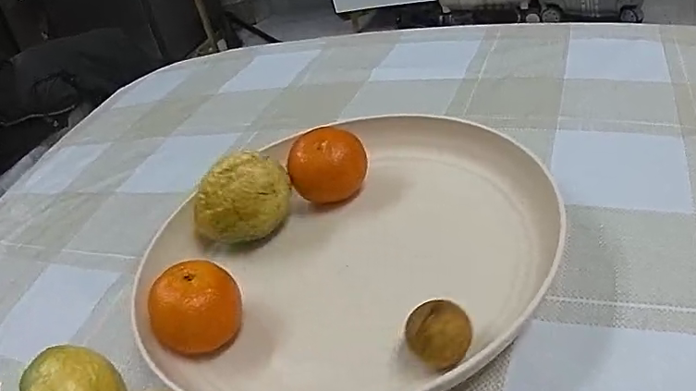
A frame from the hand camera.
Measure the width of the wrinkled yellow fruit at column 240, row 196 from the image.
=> 0.053 m.
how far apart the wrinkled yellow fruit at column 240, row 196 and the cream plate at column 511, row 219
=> 0.134 m.
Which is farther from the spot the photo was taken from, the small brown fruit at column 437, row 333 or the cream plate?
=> The cream plate.
